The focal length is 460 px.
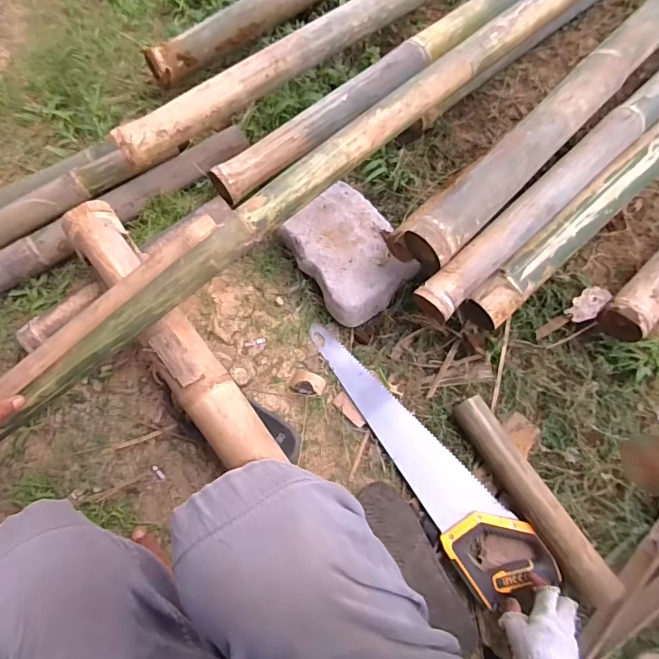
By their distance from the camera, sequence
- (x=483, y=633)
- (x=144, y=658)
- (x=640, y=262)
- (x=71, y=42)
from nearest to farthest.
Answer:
1. (x=144, y=658)
2. (x=483, y=633)
3. (x=640, y=262)
4. (x=71, y=42)

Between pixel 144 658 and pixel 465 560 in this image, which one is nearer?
pixel 144 658

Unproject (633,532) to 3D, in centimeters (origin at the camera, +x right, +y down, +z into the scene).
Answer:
(48.1, 32.2, 73.4)

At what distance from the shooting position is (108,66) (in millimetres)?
1124

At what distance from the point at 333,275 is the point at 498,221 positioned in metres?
0.297

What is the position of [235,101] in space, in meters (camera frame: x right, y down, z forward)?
(-0.181, -0.438, 0.889)

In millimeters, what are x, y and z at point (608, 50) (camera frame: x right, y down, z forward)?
(482, -482, 799)

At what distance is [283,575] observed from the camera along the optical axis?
26.9 cm

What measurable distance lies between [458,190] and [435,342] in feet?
0.979

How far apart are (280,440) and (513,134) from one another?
2.138ft

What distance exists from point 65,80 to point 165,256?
31.00 inches

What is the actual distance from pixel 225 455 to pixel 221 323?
28.5 cm

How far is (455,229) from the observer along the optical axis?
69.4cm

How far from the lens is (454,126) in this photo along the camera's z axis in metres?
0.983

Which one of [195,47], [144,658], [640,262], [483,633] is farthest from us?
[195,47]

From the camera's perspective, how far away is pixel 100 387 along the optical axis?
2.868ft

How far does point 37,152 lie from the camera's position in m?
1.059

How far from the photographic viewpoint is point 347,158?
75.1 centimetres

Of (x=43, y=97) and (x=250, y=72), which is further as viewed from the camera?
(x=43, y=97)

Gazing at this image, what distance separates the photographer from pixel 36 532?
0.356 metres

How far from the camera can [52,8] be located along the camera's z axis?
118.1cm

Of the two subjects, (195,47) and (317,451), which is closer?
(317,451)

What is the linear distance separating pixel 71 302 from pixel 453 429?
72.4 cm
